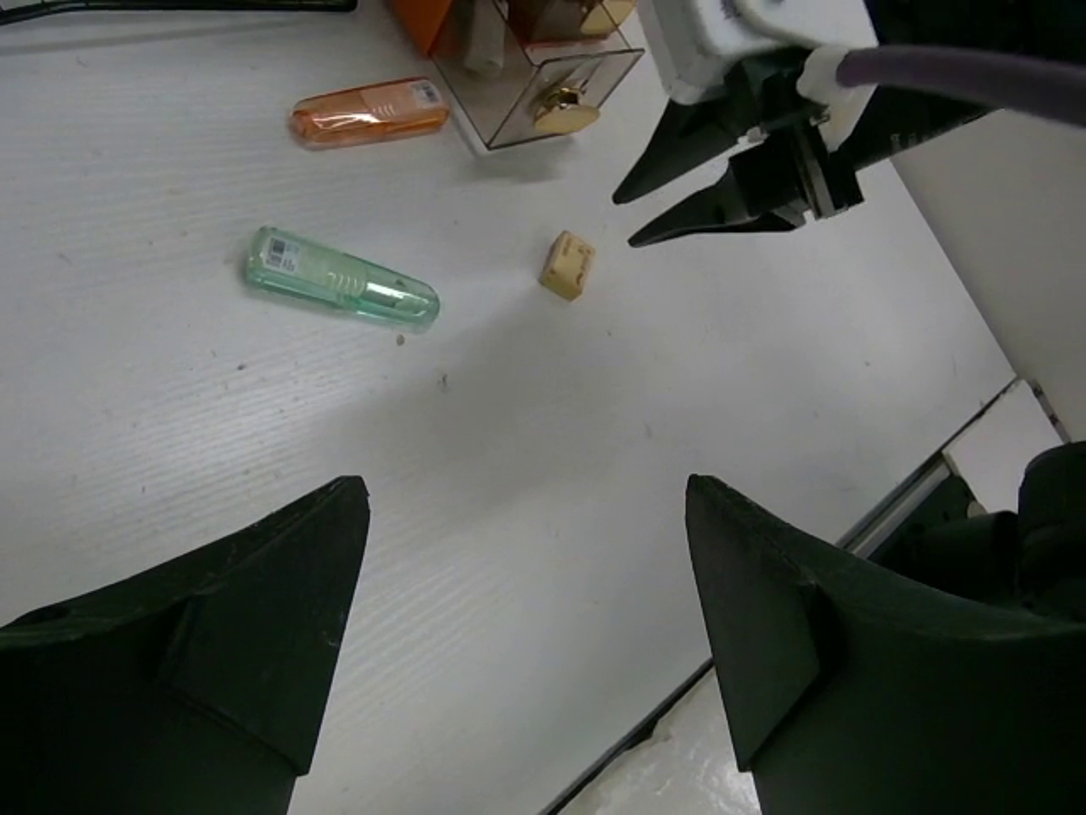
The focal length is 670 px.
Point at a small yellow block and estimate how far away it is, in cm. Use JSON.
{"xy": [570, 258], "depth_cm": 36.2}
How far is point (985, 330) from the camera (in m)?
0.63
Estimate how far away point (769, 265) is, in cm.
47.8
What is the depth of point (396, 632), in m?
0.26
